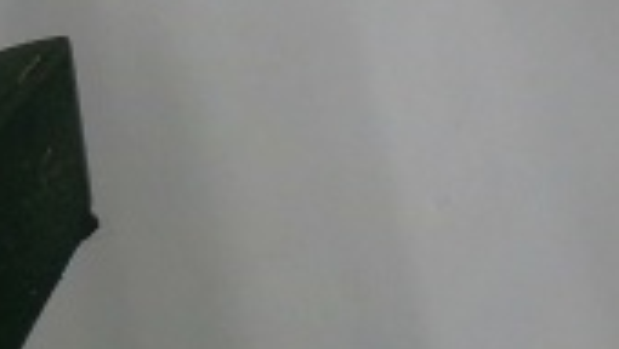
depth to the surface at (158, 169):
25.4 cm
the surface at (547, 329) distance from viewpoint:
25.5 cm
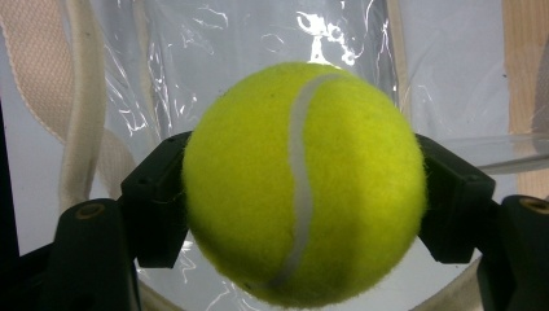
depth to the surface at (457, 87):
27.3 cm
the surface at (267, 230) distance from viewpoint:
6.2 cm
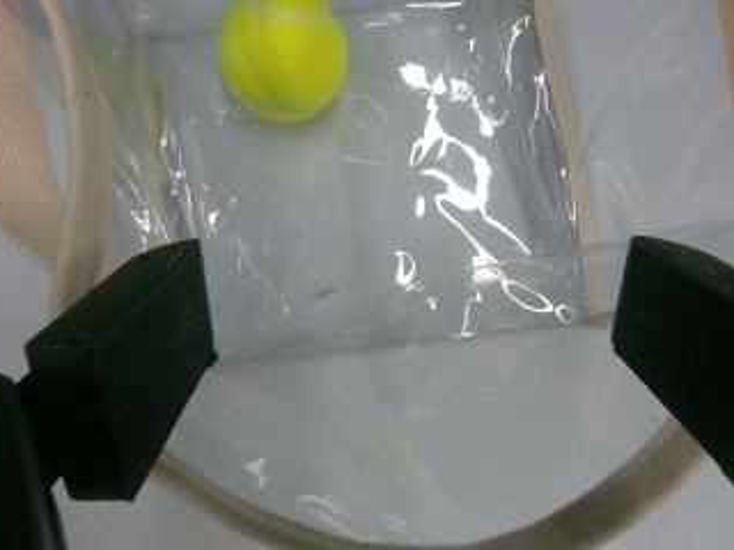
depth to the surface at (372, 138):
29.8 cm
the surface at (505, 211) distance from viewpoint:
29.3 cm
